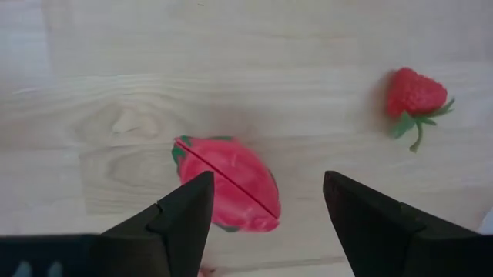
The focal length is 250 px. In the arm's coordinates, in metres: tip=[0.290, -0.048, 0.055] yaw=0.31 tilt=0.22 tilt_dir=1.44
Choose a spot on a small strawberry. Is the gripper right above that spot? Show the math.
Small strawberry: at (417, 96)
Going straight down, the gripper lands at: (261, 166)
Gap right in the picture ~ 0.102 m
Gap up in the picture ~ 0.039 m
Picture right, in the arm's axes = (cos(yaw), sin(yaw)) = (cos(0.31), sin(0.31)) = (0.952, 0.305)
Picture up, in the arm's axes = (-sin(yaw), cos(yaw)) = (-0.305, 0.952)
Move = gap right * picture right + gap up * picture up = 0.102 * (0.952, 0.305) + 0.039 * (-0.305, 0.952) = (0.085, 0.068) m
Goal = tip + move = (0.290, -0.048) + (0.085, 0.068) = (0.375, 0.020) m
Distance to move = sqrt(0.085**2 + 0.068**2) = 0.109 m
Lined up (within 0.02 m)? 0.109 >= 0.02, so no
